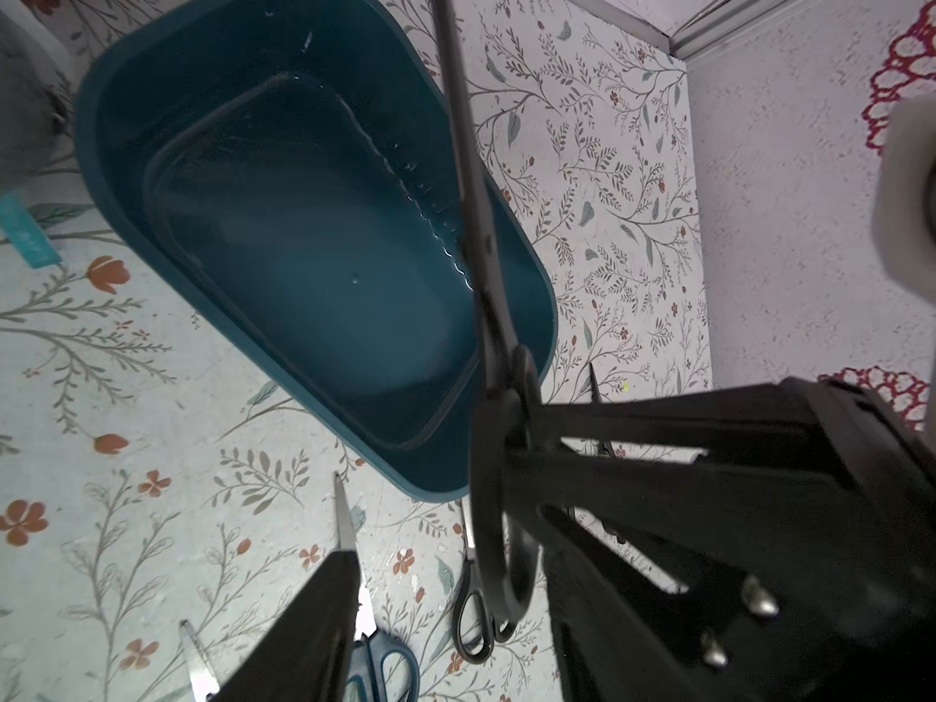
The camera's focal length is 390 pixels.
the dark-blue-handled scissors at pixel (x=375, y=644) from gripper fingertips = 20.6 centimeters
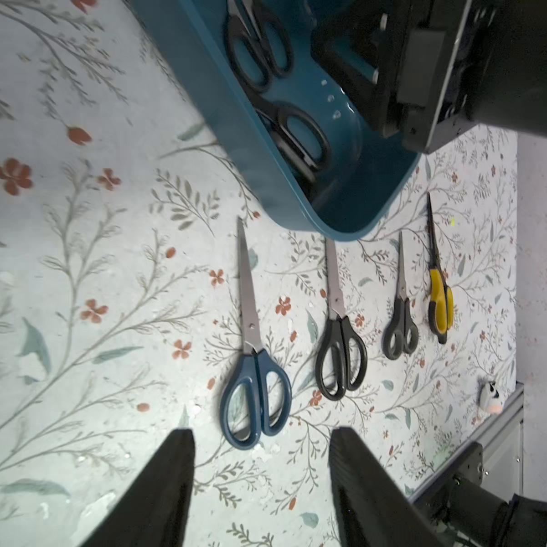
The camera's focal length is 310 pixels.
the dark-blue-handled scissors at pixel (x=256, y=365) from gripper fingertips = 14.2 centimeters
